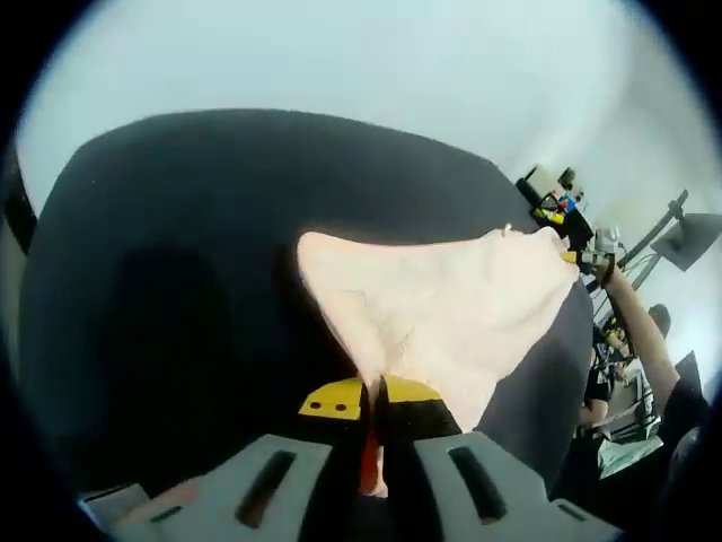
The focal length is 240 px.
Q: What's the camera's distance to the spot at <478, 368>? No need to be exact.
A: 16 cm
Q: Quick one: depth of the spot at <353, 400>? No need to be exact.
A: 8 cm
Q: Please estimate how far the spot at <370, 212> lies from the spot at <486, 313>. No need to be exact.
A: 14 cm
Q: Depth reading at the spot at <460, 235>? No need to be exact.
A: 27 cm
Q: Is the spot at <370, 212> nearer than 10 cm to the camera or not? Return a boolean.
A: False
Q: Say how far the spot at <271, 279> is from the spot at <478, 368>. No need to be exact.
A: 16 cm
